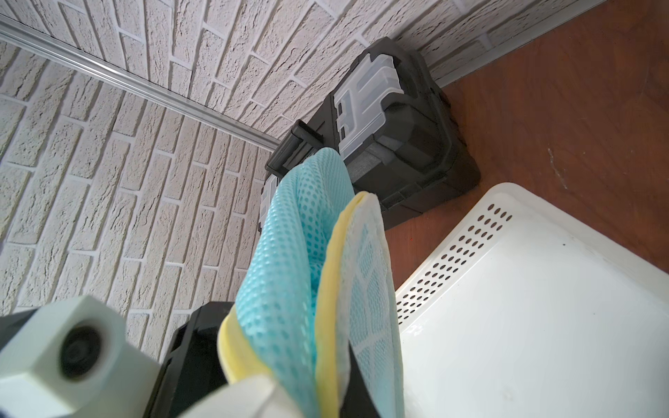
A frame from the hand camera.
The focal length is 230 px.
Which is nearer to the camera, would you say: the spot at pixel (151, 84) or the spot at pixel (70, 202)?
the spot at pixel (70, 202)
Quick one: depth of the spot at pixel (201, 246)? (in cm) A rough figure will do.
68 centimeters
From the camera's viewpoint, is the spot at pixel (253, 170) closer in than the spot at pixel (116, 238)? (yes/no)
no
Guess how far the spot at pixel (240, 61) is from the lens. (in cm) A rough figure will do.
52 centimeters
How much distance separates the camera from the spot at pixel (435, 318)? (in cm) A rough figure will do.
34 centimeters
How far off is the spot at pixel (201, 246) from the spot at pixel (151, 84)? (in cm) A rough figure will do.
43 centimeters
